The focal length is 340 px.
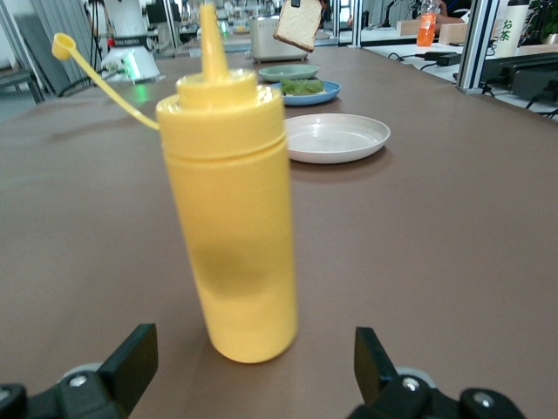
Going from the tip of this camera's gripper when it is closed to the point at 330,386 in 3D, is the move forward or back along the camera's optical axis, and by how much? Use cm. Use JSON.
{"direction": "forward", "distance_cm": 3.9}

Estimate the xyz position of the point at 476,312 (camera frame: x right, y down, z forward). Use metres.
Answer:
(0.142, 0.074, 0.244)

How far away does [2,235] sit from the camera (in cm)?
37.7

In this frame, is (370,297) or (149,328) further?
(370,297)

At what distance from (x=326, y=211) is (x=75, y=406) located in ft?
1.011

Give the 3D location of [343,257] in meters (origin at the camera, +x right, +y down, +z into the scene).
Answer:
(0.056, 0.042, 0.308)

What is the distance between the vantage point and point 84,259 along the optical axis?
1.080 ft

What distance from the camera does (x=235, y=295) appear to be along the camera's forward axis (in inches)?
7.31

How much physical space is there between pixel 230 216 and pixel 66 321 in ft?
0.639

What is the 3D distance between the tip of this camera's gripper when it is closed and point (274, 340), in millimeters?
52

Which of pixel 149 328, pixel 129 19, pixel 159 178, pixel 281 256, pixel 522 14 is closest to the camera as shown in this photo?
pixel 149 328

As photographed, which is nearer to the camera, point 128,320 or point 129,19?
point 128,320

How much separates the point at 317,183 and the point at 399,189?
0.332ft

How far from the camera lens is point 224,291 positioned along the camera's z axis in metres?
0.185

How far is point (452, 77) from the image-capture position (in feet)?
3.319

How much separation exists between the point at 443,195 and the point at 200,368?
32.0cm

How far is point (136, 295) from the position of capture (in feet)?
0.926

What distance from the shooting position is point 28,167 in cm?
55.7

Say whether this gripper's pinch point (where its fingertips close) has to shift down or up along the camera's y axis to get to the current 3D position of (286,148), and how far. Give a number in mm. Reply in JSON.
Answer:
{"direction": "up", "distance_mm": 91}

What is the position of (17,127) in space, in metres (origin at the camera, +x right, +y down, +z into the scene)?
(-0.618, -0.197, 0.784)

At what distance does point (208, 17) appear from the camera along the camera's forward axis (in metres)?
0.144

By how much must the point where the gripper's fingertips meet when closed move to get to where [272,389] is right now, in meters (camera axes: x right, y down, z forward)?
(0.006, 0.048, 0.039)

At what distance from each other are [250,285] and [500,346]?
171 mm

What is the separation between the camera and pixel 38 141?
0.674m

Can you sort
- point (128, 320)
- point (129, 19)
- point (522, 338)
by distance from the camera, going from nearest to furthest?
point (522, 338), point (128, 320), point (129, 19)

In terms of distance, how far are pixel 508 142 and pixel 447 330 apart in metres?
0.421

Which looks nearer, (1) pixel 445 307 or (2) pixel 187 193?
(2) pixel 187 193
